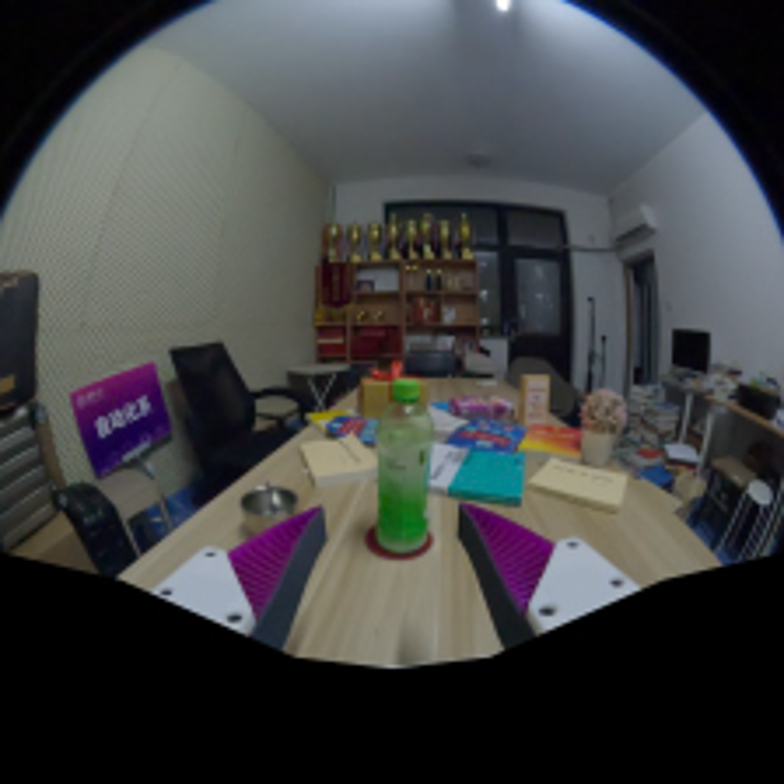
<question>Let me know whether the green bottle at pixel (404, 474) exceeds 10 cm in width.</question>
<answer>no</answer>
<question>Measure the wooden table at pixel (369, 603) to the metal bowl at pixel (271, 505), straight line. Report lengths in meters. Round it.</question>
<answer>Best guess: 0.17 m.</answer>
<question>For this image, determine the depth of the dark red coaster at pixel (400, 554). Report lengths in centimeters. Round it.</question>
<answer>Approximately 34 cm.</answer>
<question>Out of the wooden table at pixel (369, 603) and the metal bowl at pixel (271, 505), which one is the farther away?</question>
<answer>Looks like the metal bowl.</answer>
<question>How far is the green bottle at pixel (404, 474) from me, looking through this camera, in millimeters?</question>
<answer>That's 308 mm.</answer>
